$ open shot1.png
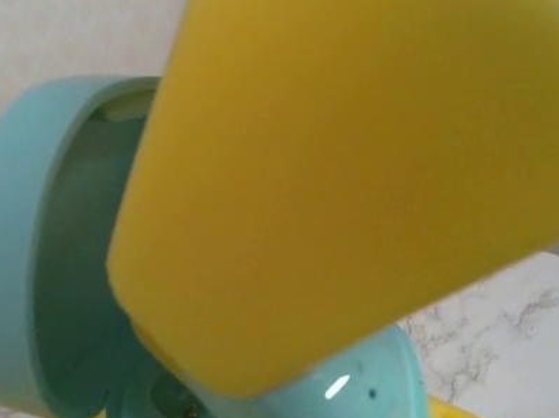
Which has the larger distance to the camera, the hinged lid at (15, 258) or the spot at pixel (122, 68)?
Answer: The spot at pixel (122, 68).
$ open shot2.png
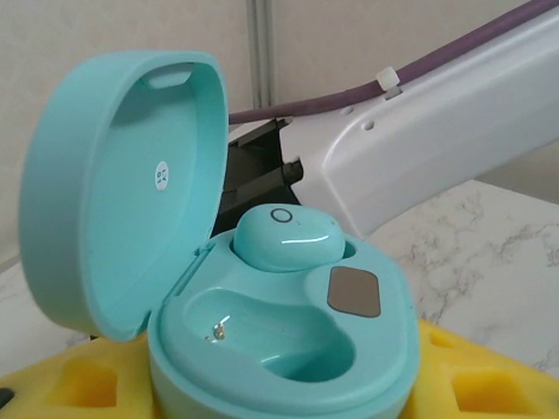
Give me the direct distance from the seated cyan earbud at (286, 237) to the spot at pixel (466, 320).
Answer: 18.9 inches.
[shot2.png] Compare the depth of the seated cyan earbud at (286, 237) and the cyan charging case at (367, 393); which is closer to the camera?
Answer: The cyan charging case.
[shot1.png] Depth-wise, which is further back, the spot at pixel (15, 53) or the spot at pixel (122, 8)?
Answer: The spot at pixel (122, 8).
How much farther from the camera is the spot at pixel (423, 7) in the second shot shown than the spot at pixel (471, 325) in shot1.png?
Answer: 6.3 inches.
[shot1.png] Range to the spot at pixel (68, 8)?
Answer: 24.9 inches.
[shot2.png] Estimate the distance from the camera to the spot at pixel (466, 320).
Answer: 20.0 inches.
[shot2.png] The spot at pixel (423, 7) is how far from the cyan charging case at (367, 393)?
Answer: 30.2 inches.
